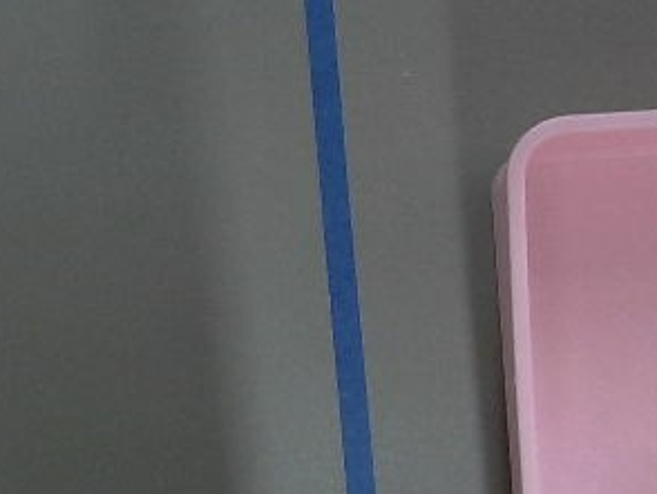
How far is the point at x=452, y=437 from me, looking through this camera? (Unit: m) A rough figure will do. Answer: The point at x=452, y=437 sits about 0.37 metres away.
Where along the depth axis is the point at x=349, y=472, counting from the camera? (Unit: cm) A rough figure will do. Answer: The camera is 37 centimetres from the point at x=349, y=472.
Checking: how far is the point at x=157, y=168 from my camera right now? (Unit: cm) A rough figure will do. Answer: 36 centimetres from the camera.
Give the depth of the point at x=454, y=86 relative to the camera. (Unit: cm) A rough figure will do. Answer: Approximately 36 centimetres.
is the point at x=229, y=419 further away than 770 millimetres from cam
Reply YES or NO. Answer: NO
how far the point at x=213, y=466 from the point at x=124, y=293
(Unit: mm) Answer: I'd say 69 millimetres.
